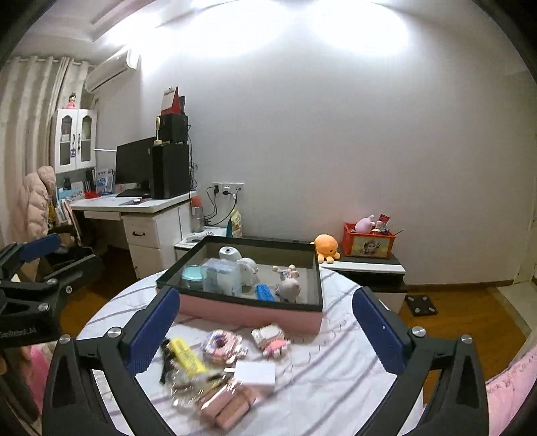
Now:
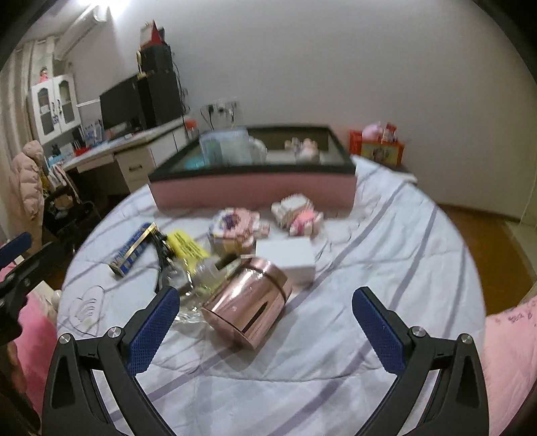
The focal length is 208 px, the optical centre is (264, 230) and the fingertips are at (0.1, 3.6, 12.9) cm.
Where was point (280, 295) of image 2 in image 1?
[246, 402]
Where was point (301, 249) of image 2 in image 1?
[267, 371]
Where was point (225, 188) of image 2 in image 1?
[218, 308]
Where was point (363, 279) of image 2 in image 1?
[310, 395]
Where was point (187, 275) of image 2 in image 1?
[185, 375]
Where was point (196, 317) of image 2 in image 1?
[190, 404]
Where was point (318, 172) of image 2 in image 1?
[292, 309]
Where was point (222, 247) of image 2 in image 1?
[211, 360]
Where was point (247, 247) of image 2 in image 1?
[229, 363]
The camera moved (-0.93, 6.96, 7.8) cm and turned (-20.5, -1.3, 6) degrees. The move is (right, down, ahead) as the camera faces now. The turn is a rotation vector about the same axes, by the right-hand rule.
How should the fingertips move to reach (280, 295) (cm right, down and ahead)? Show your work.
In image 1: (246, 402)
Lens distortion: large, but it mostly cancels out here
Without the rotation = (246, 402) rotated by (20.5, 1.3, -6) degrees = (265, 302)
Parallax in x = 265 - 280 = -15 px
Pixels from centre = 265 - 264 = 1 px
Depth = (focal length × move right - pixels from centre × move ahead) / parallax = (208 × (-0.93) - 1 × 7.8) / (-15) = (-193.44 - 7.8) / (-15) = -201.24 / (-15) = 13.4 cm
Right of the camera = (x - centre x) × depth / focal length = (280 - 264) × 13.4 / 208 = 1.0 cm
Down from the camera = (y - centre y) × depth / focal length = (295 - 230) × 13.4 / 208 = 4.2 cm
From the fingertips = (right, down, depth) - fingertips = (1.0, 4.2, 13.4) - (0.1, 3.6, 12.9) = (0.9, 0.6, 0.5) cm
Between the fingers? yes
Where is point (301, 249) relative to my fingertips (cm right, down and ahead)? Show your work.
In image 1: (267, 371)
Lens distortion: too large to triangulate
Depth ≈ 17.4 cm
Right of the camera = (x - centre x) × depth / focal length = (301 - 264) × 17.4 / 208 = 3.1 cm
Down from the camera = (y - centre y) × depth / focal length = (249 - 230) × 17.4 / 208 = 1.6 cm
From the fingertips = (right, down, depth) - fingertips = (3.1, 1.6, 17.4) - (0.1, 3.6, 12.9) = (3.0, -2.0, 4.5) cm
Between the fingers? no
